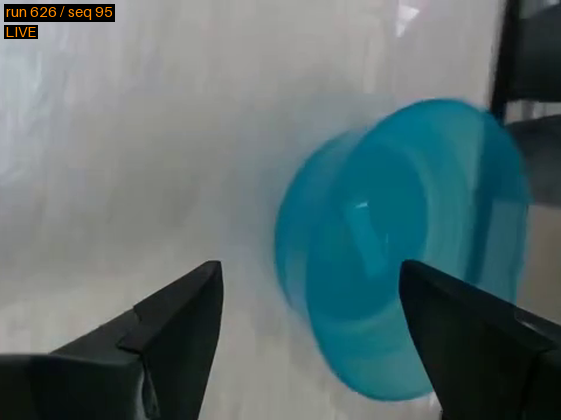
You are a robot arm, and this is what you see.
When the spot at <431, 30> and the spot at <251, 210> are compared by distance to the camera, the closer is the spot at <251, 210>.
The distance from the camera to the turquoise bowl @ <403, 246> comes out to 20.4 cm.
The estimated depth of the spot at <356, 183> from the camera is 19.7 cm.
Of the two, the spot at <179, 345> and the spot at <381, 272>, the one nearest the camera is the spot at <179, 345>.
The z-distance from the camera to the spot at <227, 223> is 18.8 cm.
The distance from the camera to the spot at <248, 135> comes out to 18.9 cm.
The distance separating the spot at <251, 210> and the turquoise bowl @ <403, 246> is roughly 8.3 cm.
